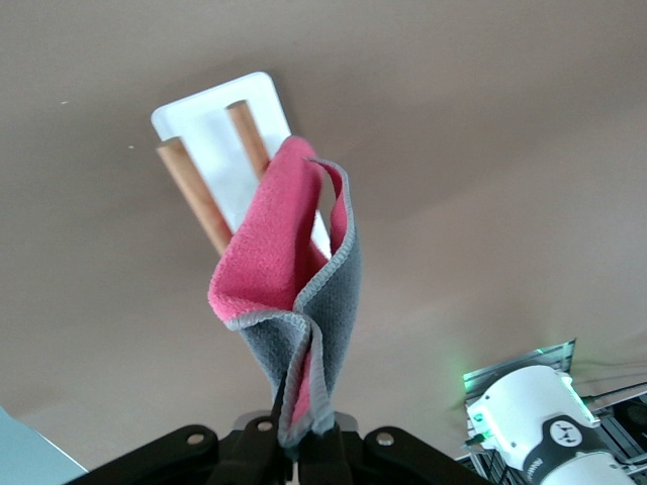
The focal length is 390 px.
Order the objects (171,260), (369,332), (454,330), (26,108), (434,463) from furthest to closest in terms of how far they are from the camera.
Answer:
(454,330), (369,332), (171,260), (26,108), (434,463)

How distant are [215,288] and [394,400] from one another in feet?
1.70

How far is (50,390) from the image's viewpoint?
45.6cm

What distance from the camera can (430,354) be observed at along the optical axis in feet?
1.87

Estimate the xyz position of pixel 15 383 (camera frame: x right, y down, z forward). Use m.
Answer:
(-0.352, 0.155, 0.440)

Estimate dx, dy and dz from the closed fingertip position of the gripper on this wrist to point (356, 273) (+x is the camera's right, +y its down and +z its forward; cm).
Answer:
(2.4, -5.0, 1.8)

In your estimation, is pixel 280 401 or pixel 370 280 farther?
pixel 370 280

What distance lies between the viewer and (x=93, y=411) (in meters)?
0.49

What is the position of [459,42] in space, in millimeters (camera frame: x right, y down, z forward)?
(118, -182, 347)

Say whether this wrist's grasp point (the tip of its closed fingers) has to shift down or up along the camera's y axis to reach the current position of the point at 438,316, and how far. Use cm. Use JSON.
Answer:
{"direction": "down", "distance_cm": 3.3}

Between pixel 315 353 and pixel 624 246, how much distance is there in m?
0.57

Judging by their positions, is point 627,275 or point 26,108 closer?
point 26,108

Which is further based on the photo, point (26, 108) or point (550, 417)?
point (550, 417)

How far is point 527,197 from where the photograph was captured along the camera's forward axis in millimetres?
455

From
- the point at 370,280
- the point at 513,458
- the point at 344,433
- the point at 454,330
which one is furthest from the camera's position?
the point at 513,458

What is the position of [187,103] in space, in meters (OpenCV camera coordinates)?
(-0.115, -0.119, 0.323)

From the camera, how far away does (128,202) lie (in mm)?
360

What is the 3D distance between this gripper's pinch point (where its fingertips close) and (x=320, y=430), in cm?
5.1

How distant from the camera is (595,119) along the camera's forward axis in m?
0.42

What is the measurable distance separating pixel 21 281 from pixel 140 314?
0.368 ft

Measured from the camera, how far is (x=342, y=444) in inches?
4.34

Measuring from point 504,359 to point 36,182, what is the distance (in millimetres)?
646

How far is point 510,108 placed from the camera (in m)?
0.39

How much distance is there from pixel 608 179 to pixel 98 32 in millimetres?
543

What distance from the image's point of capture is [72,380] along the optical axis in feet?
1.49

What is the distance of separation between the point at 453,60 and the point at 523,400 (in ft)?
1.68

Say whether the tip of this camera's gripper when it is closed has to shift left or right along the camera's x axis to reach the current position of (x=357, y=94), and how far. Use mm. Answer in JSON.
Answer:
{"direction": "right", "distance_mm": 38}
